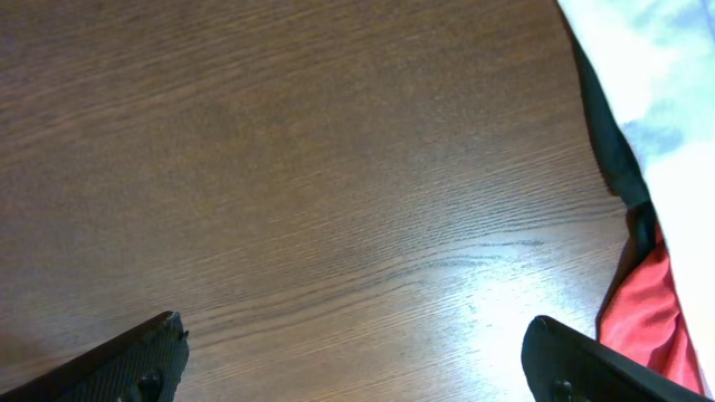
<question>i need the depth for point 355,183
Give it in inches.</question>
<answer>About 10 inches.</answer>
<question>Looking at this photo, what's the depth of point 592,163 (inches)?</question>
<answer>About 10 inches.</answer>
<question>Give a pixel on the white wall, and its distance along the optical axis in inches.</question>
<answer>Not in view.</answer>
<question>Measure point 29,96 to the white cloth at pixel 670,91, straight line. Give it in inches.</question>
<answer>About 16 inches.</answer>
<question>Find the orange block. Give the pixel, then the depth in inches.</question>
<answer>Not in the image.</answer>
